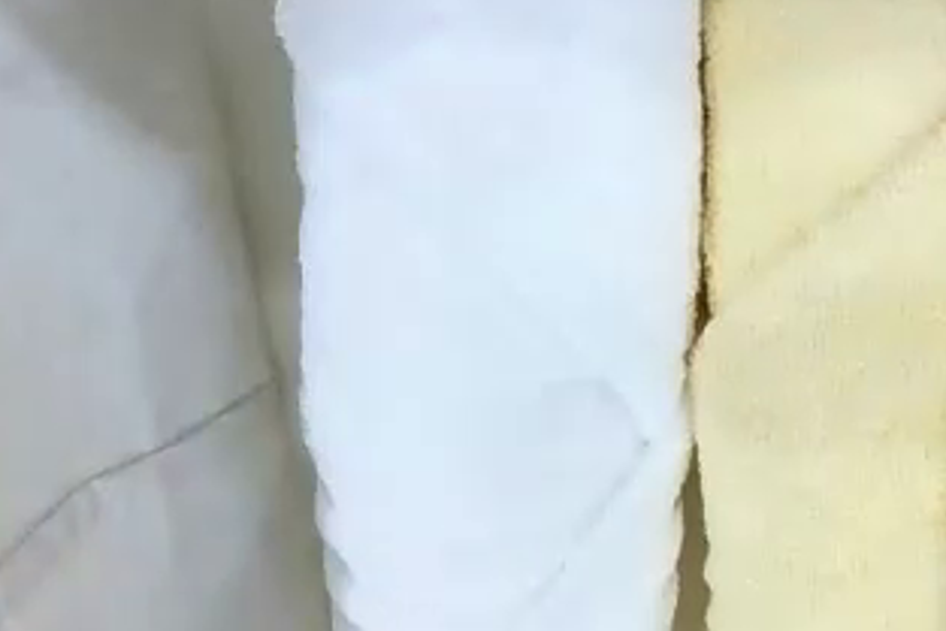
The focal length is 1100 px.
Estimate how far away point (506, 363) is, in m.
0.211
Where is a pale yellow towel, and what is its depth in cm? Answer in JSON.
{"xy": [890, 372], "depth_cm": 19.2}
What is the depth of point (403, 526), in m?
0.233
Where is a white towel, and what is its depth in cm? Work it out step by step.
Pixel: (497, 312)
Opposite edges: (300, 326), (690, 326)
Size in the image = 690 - 300 = 390 px
Physical size ~ 7.9 cm
Depth = focal length * physical size / size in the image = 1100 * 7.9 / 390 = 22.3 cm
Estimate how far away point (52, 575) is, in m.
0.216
